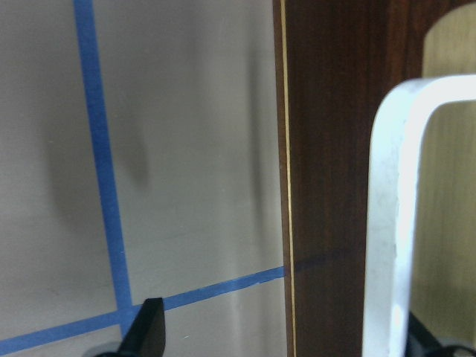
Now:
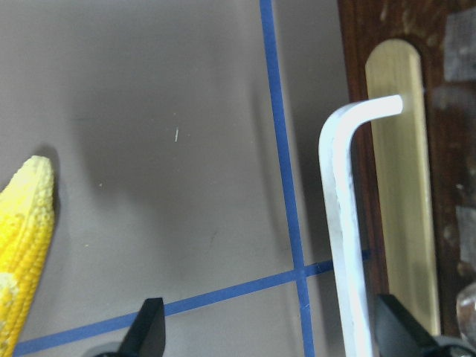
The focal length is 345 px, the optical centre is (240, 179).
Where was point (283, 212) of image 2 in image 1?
[102, 237]
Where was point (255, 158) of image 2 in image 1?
[57, 164]
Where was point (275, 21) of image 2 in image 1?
out of view
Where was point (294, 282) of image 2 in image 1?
[117, 326]
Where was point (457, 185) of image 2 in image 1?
moved
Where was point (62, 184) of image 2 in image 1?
out of view
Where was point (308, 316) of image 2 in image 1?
out of view
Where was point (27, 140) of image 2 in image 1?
out of view
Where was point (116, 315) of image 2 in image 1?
out of view
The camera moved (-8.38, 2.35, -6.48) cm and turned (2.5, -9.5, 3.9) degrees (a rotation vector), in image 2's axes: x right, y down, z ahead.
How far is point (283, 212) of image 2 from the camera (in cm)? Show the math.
Match in image 1: (102, 237)
Lens distortion: small
Corrected for the turn = (102, 237) rotated by (-2.5, 9.5, -3.9) degrees = (168, 256)
Shift in x = 168 - 283 = -115 px
Pixels from centre = 168 - 240 = -72 px
Depth = (focal length * move right - pixels from centre * move ahead) / shift = (345 * (-8.38) - (-72) * (-6.48)) / (-115) = (-2891.1 - 466.56) / (-115) = -3357.66 / (-115) = 29.2 cm
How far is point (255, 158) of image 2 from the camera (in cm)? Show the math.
Match in image 1: (57, 164)
Lens distortion: small
Corrected for the turn = (57, 164) rotated by (-2.5, 9.5, -3.9) degrees = (125, 189)
Shift in x = 125 - 255 = -130 px
Pixels from centre = 125 - 240 = -115 px
Depth = (focal length * move right - pixels from centre * move ahead) / shift = (345 * (-8.38) - (-115) * (-6.48)) / (-130) = (-2891.1 - 745.2) / (-130) = -3636.3 / (-130) = 28.0 cm
